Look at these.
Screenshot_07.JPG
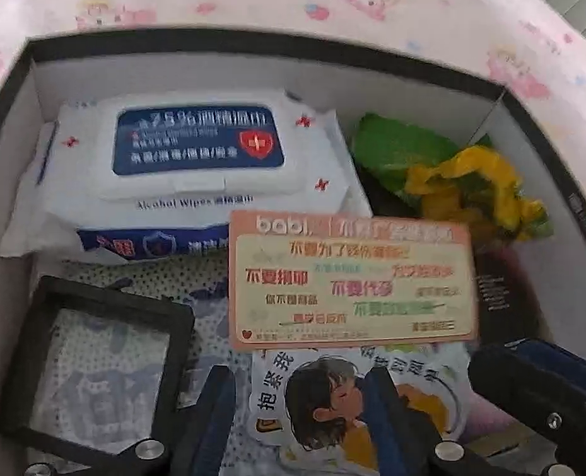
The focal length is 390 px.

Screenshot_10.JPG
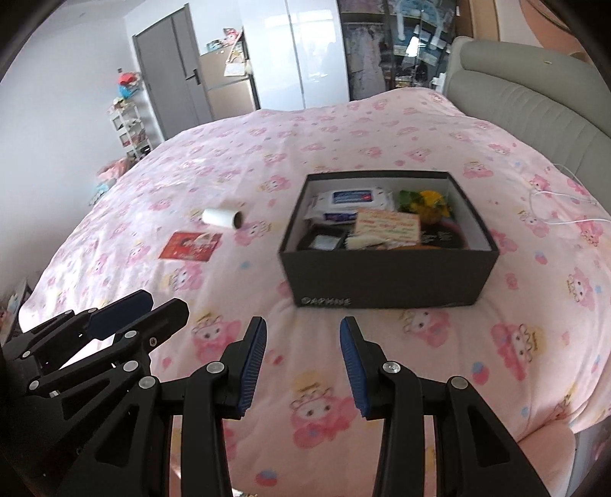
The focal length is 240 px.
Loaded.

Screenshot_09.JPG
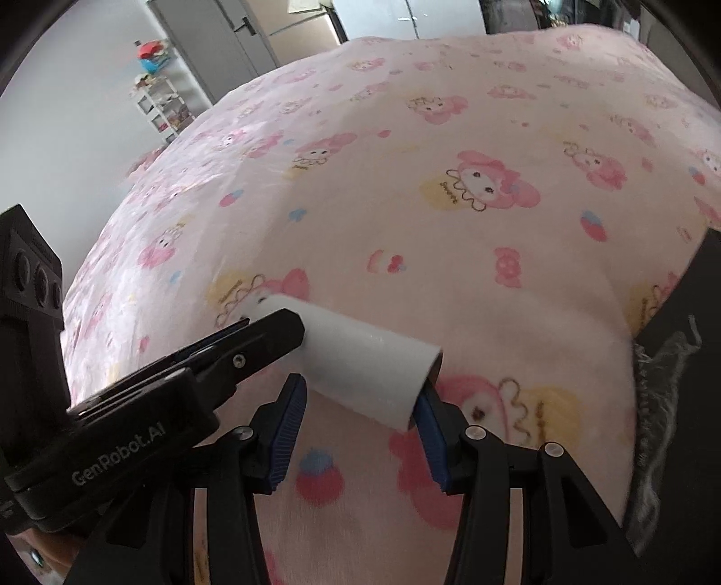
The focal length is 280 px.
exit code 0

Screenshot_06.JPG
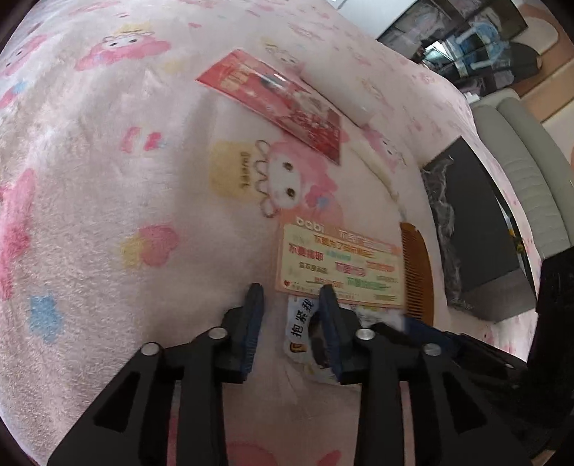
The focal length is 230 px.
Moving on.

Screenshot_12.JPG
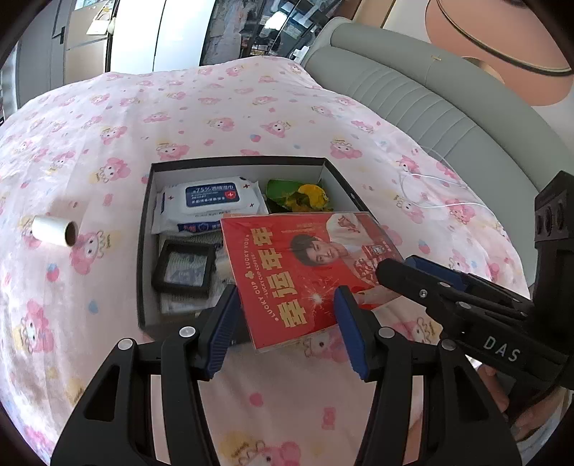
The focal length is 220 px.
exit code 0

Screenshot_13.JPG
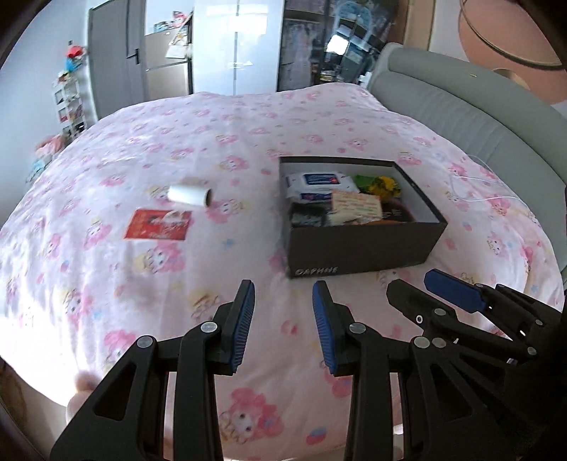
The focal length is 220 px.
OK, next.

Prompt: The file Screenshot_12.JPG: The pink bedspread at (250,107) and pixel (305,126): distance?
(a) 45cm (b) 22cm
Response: (b)

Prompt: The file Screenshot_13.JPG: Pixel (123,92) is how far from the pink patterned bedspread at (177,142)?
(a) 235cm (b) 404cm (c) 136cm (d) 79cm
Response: (a)

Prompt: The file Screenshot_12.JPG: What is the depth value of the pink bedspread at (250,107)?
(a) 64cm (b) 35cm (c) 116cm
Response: (a)

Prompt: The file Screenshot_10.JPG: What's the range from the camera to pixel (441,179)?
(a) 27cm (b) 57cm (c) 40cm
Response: (c)

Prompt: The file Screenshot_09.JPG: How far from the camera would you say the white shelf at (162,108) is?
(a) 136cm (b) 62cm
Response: (a)

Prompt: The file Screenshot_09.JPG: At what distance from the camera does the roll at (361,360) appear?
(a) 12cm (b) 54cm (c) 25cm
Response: (a)

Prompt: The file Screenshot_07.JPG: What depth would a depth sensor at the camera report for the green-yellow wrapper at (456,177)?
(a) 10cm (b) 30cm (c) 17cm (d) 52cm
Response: (c)

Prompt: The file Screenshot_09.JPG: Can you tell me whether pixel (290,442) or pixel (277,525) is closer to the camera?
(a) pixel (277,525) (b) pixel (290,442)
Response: (b)

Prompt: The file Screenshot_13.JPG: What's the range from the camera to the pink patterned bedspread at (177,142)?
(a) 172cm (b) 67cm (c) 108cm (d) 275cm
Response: (b)

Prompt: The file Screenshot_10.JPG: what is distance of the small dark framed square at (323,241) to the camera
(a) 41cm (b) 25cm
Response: (a)

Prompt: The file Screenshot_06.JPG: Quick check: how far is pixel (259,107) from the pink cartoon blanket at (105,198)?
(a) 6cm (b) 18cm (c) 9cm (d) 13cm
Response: (d)

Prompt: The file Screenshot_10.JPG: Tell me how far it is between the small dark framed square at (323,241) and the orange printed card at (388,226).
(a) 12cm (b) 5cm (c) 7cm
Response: (a)

